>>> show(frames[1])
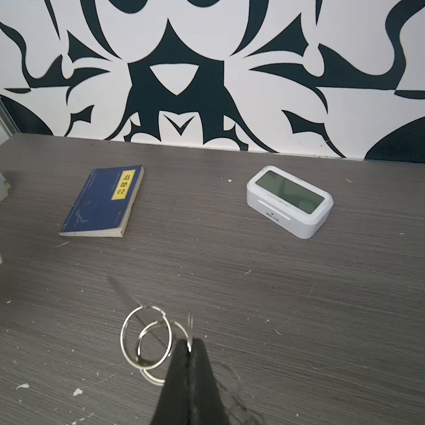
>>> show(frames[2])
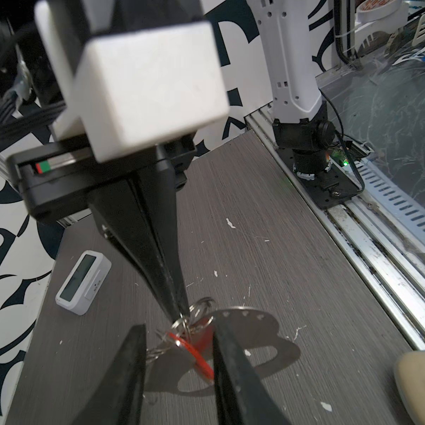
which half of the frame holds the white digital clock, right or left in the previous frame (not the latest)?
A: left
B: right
B: right
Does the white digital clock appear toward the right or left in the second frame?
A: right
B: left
B: left
